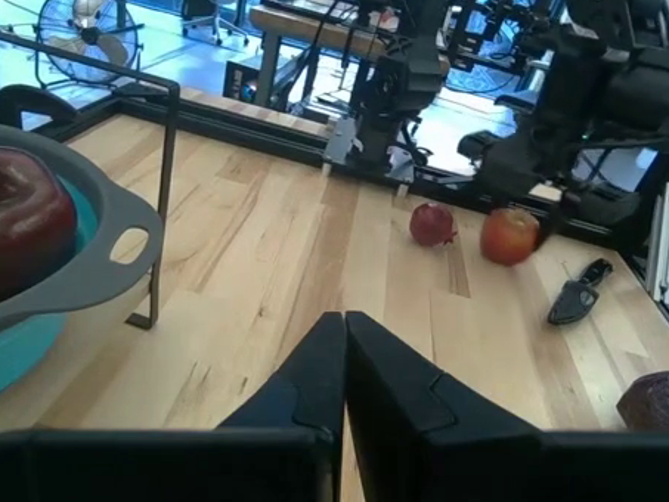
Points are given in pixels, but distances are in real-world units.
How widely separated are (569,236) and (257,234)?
44.0 cm

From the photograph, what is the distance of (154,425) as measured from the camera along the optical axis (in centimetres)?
28.4

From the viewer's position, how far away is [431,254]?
541 mm

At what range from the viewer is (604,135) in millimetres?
452

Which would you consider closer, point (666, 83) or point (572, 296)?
point (666, 83)

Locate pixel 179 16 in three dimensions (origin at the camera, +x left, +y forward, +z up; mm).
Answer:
(1414, 4249, 2130)

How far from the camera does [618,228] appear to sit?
2.170ft

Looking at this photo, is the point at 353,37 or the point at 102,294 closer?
the point at 102,294

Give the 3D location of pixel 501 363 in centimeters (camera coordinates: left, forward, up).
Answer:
(-14.1, 41.4, -9.6)

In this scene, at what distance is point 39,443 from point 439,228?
0.527 meters

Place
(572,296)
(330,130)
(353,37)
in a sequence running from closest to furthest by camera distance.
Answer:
(572,296)
(330,130)
(353,37)

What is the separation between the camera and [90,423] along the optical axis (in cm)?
27.4

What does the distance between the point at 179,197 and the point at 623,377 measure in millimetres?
467

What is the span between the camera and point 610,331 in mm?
500

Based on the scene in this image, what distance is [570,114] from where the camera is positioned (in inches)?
17.99

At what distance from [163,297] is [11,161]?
0.579 ft

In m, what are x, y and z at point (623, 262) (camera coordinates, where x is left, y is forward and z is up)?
(-0.382, 0.652, -0.015)

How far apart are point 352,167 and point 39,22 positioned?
302.3 cm

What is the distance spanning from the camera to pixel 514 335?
0.453m

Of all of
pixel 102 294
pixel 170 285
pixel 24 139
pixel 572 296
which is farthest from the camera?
pixel 572 296

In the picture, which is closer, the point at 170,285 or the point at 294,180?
the point at 170,285

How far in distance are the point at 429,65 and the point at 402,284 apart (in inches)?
11.14

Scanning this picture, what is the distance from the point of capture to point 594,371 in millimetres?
437
